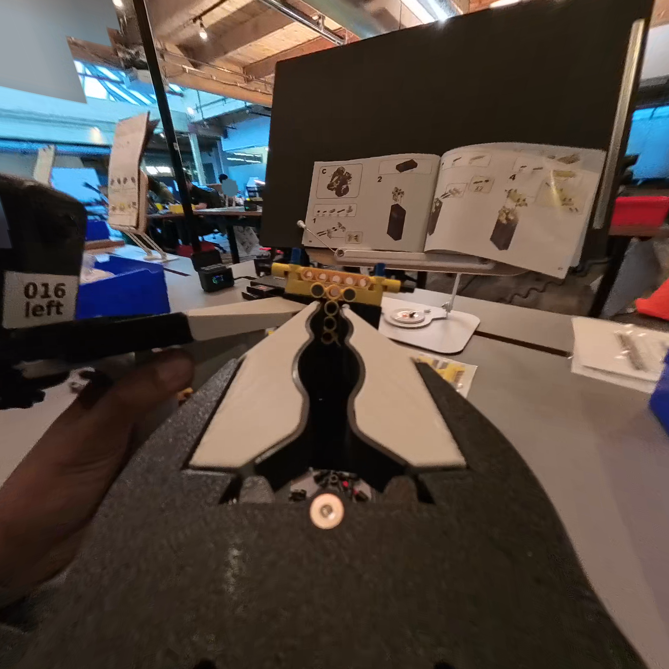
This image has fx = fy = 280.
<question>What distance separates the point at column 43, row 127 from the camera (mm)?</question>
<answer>~4486 mm</answer>
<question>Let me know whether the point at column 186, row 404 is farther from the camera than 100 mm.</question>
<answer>No</answer>
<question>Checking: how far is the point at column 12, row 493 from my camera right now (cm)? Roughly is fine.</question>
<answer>~13 cm</answer>
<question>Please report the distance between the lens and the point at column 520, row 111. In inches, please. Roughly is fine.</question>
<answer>~13 in</answer>
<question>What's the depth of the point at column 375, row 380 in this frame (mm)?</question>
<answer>~88 mm</answer>
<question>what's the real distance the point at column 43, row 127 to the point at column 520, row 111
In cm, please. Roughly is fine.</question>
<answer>~710 cm</answer>
